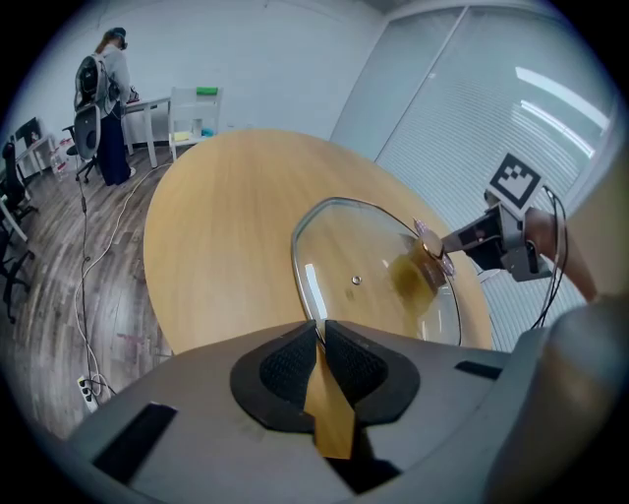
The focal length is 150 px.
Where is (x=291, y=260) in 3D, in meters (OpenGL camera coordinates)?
(-0.026, -0.010, -0.147)

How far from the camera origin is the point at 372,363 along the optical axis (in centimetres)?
6.1

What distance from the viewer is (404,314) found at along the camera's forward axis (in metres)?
0.16

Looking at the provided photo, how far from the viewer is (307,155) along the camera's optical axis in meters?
0.37

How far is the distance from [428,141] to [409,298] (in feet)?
3.31

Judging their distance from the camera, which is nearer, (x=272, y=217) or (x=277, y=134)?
(x=272, y=217)

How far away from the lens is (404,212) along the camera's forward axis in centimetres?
38.3

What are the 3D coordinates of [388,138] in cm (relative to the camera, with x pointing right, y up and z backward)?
(54.1, 85.1, -90.4)

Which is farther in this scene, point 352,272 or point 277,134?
point 277,134

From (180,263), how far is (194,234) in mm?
33

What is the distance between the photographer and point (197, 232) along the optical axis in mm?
122

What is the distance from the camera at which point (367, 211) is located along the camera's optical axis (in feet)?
0.92

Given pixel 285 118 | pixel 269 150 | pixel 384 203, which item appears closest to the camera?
pixel 269 150

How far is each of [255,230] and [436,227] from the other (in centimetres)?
59.6

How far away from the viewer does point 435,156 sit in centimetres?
61.9

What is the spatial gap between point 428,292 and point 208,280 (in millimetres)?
286

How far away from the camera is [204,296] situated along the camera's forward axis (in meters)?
0.10

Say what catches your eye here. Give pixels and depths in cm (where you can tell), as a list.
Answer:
- person (110, 98)
- lid (373, 271): 18.2 cm
